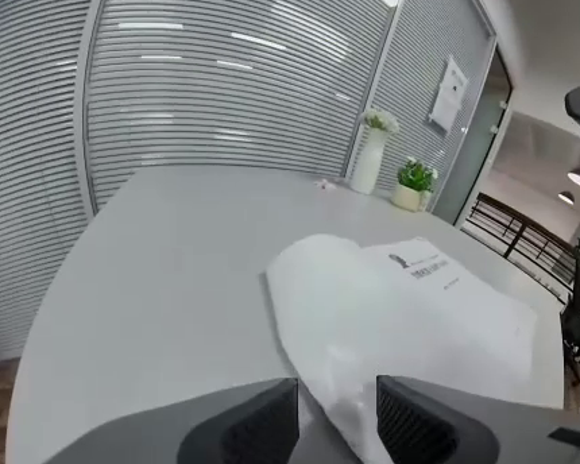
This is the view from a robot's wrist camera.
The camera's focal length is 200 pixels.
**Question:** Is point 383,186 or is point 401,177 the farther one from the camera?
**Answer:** point 383,186

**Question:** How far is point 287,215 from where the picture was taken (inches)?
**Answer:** 16.0

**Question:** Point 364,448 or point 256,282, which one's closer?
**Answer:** point 364,448

